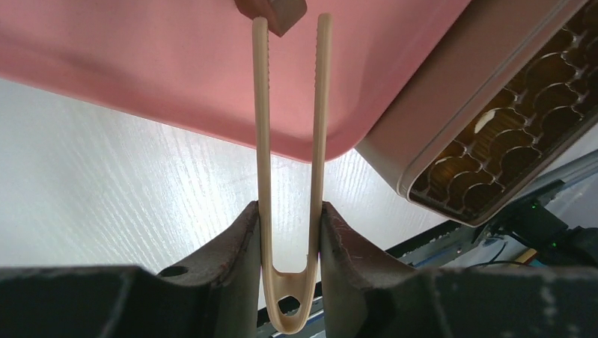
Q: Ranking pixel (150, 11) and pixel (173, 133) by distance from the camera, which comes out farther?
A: pixel (173, 133)
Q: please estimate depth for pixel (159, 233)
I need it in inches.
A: about 8.1 inches
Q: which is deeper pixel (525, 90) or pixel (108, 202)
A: pixel (525, 90)
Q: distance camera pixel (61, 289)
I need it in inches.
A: about 1.3 inches
